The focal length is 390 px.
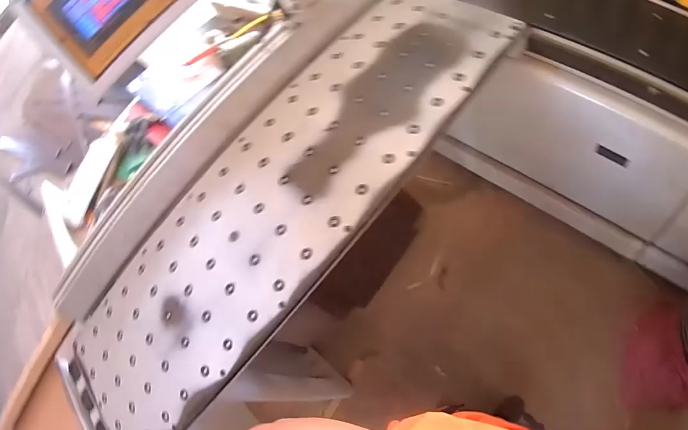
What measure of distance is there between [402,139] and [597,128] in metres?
0.522

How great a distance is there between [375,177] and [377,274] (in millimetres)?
941

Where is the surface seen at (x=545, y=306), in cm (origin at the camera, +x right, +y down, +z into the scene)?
(69.0, 35.2, 124.0)

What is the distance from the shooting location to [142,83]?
122.5 cm

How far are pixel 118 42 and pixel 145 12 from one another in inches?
3.24

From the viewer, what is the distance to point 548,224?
4.166 ft

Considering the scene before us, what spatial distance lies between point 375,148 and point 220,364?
20.19 inches

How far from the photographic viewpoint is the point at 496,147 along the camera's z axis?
1.213 m

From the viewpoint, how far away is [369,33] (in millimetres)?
900

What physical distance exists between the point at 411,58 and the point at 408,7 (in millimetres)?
177

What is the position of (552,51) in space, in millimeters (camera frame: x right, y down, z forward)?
(477, -365, 753)

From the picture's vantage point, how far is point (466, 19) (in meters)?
0.800

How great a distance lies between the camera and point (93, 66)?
65.0 cm

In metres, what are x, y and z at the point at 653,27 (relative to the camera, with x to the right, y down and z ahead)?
(0.754, -0.429, 0.654)

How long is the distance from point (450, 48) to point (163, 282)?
2.706 ft

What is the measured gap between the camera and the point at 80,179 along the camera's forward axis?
44.94 inches

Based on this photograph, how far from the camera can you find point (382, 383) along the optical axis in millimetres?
1473

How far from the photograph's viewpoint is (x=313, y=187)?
0.757m
